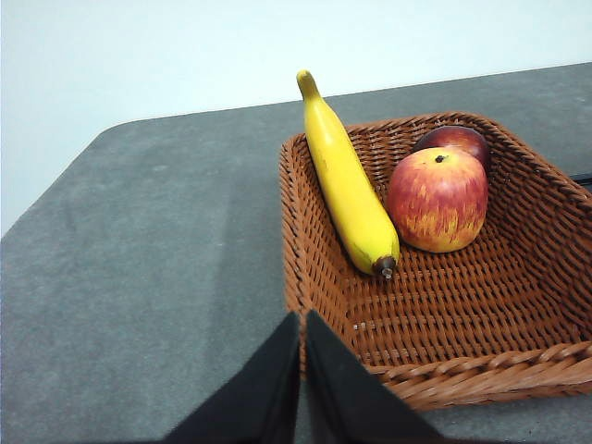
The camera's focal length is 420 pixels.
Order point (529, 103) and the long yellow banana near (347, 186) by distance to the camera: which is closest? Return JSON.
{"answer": "long yellow banana near (347, 186)"}

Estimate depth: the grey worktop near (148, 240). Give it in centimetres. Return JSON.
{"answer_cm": 38.4}

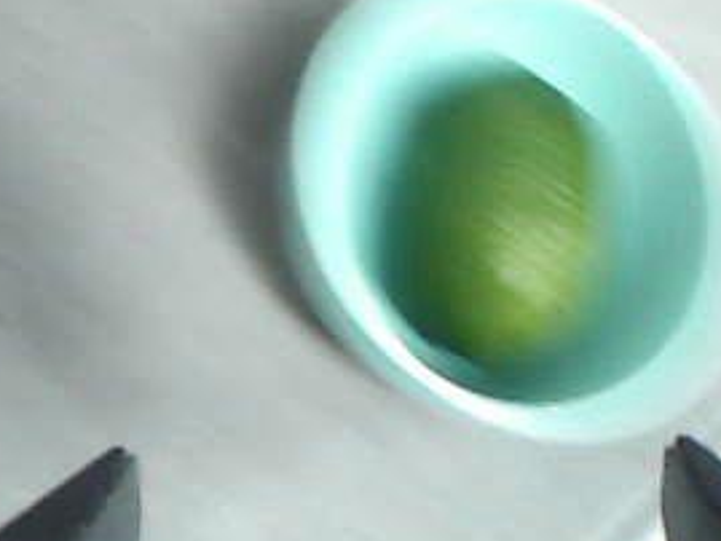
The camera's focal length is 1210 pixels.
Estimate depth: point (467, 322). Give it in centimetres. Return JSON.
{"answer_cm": 30.9}

